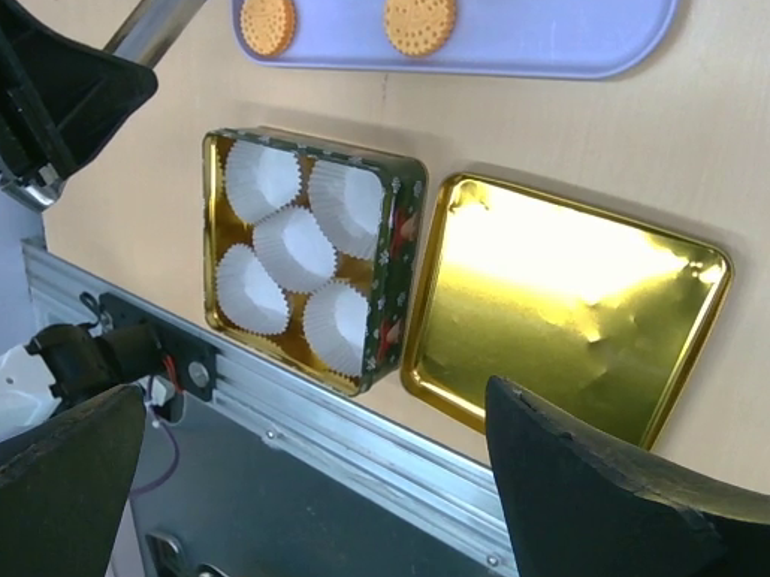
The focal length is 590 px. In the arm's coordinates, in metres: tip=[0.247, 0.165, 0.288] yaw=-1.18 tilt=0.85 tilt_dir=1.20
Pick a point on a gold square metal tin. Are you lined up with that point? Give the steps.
Gold square metal tin: pixel (567, 298)
Where the gripper would land if lowered straight down: (611, 233)
Gap right in the picture: about -0.021 m
Gap up in the picture: about -0.043 m
Picture right, in the arm's axes = (cos(yaw), sin(yaw)) = (cos(-1.18), sin(-1.18)) = (0.381, -0.925)
Picture up, in the arm's axes = (-sin(yaw), cos(yaw)) = (0.925, 0.381)
Move = gap right * picture right + gap up * picture up = -0.021 * (0.381, -0.925) + (-0.043) * (0.925, 0.381) = (-0.048, 0.003) m
New position = tip + move = (0.247, 0.165) + (-0.048, 0.003) = (0.199, 0.168) m
Length of the move = sqrt((-0.048)^2 + 0.003^2) = 0.048 m
Lined up (within 0.02 m)? 0.048 >= 0.02, so no
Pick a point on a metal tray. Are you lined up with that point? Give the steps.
Metal tray: pixel (580, 14)
Where the gripper would land if lowered straight down: (611, 233)
Gap right in the picture: about -0.030 m
Gap up in the picture: about 0.117 m
Picture right, in the arm's axes = (cos(yaw), sin(yaw)) = (cos(-1.18), sin(-1.18)) = (0.381, -0.925)
Picture up, in the arm's axes = (-sin(yaw), cos(yaw)) = (0.925, 0.381)
Move = gap right * picture right + gap up * picture up = -0.030 * (0.381, -0.925) + 0.117 * (0.925, 0.381) = (0.097, 0.072) m
New position = tip + move = (0.247, 0.165) + (0.097, 0.072) = (0.344, 0.237) m
Length of the move = sqrt(0.097^2 + 0.072^2) = 0.121 m
Lined up (within 0.02 m)? 0.121 >= 0.02, so no
